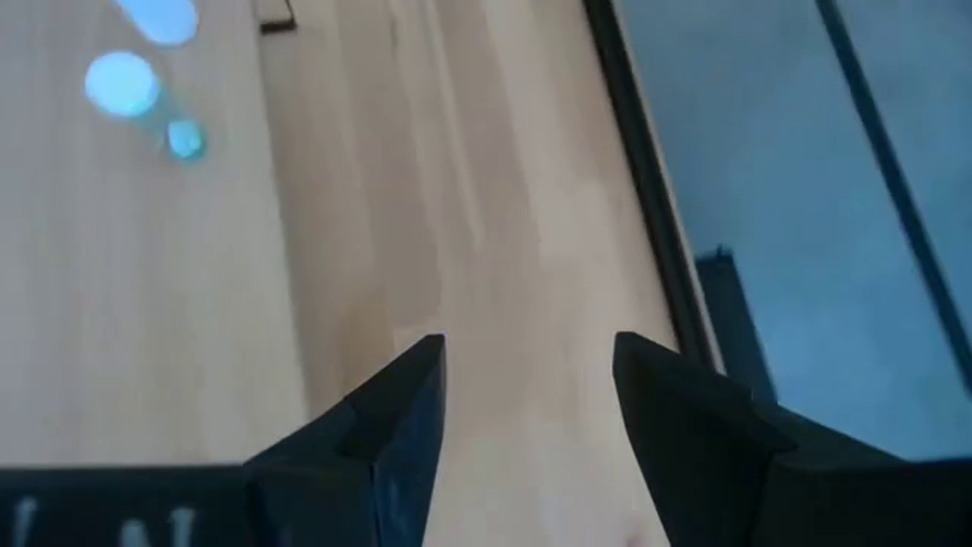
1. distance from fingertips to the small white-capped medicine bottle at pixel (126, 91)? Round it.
Roughly 8 inches
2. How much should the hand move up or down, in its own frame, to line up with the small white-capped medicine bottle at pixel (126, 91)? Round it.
Up 2 inches
